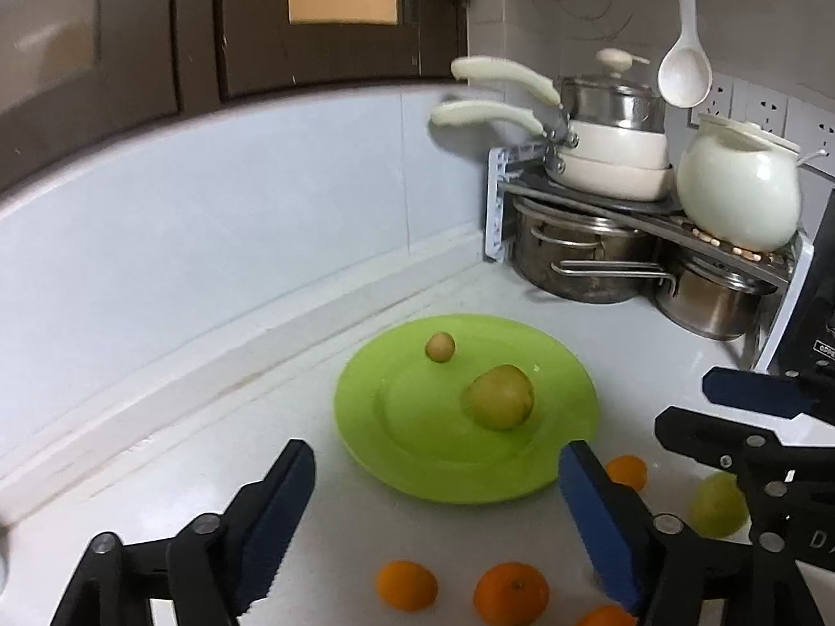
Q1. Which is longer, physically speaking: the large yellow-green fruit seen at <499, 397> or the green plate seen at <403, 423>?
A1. the green plate

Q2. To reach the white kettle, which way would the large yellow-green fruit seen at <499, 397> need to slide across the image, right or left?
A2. right

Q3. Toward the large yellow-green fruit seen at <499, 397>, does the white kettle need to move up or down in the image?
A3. down

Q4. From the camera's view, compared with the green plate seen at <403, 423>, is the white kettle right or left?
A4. right

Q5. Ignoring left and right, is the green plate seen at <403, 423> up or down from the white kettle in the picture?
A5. down

